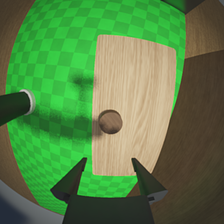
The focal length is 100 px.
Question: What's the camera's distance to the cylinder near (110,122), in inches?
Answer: 10.0 in.

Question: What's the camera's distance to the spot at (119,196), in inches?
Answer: 15.7 in.

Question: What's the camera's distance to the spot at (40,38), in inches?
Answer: 8.3 in.

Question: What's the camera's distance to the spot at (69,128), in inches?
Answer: 11.5 in.

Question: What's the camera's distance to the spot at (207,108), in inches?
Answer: 14.9 in.

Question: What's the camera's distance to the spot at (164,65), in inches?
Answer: 9.9 in.

